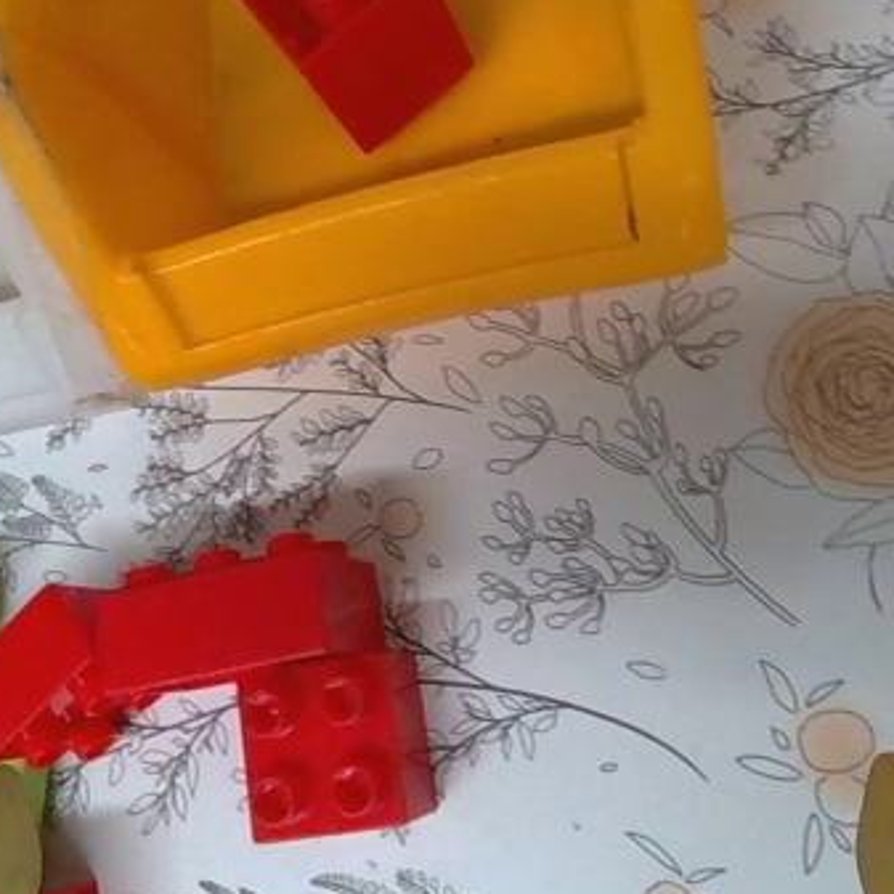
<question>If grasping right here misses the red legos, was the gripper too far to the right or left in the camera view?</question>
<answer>right</answer>
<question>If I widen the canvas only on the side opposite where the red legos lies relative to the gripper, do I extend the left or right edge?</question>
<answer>right</answer>
